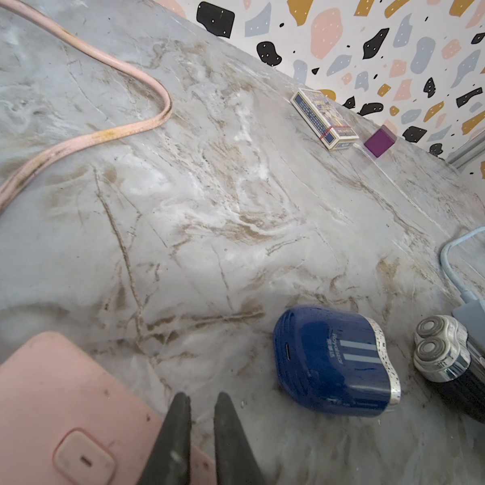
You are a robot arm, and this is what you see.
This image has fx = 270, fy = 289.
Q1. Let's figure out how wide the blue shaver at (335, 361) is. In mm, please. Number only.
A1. 67

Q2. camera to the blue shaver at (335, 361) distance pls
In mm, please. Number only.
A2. 139

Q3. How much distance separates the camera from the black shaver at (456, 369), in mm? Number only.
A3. 194

